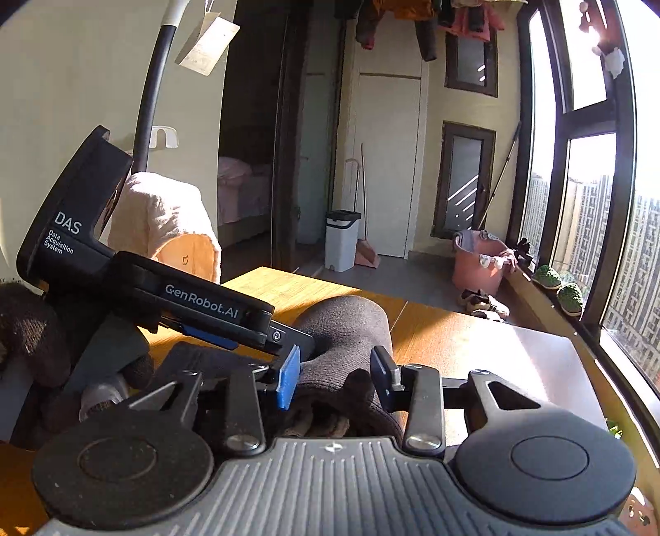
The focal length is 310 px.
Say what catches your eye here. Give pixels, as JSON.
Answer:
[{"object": "dark knit garment", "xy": [351, 330]}]

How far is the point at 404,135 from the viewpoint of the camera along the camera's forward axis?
2.297 meters

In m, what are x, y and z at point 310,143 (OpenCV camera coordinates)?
(-0.165, -1.081, 2.234)

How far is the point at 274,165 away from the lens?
1.616 m

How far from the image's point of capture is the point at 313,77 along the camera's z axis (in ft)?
6.632

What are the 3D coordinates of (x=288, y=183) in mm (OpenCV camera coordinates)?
(-243, -559, 1677)

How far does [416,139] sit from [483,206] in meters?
0.788

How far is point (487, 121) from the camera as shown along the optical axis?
209.3 centimetres

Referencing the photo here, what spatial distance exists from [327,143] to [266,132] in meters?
0.645

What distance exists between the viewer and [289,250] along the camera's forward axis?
1834 mm

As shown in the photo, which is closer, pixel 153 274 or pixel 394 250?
pixel 153 274

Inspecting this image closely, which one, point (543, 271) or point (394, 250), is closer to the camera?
point (543, 271)

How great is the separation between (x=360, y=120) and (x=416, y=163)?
23.33 inches

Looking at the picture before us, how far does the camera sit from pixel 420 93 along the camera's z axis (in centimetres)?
214.3

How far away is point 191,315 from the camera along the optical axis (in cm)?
12.6

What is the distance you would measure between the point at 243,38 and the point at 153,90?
160.3cm

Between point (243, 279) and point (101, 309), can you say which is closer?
point (101, 309)

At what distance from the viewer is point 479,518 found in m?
0.039
